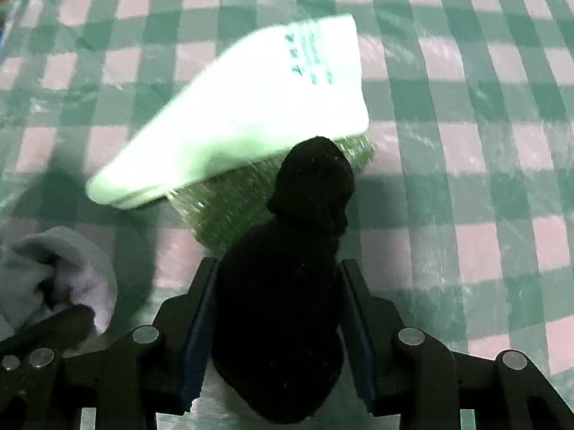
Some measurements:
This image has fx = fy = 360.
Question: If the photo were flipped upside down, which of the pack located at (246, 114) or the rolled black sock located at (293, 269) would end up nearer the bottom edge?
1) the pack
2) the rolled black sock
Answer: 1)

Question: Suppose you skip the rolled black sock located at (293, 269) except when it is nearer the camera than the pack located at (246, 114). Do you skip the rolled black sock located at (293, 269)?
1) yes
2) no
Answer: 2)

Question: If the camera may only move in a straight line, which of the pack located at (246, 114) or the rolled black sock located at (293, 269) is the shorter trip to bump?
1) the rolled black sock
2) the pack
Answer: 1)

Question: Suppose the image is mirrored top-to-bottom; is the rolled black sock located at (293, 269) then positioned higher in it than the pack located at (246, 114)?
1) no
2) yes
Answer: 2)

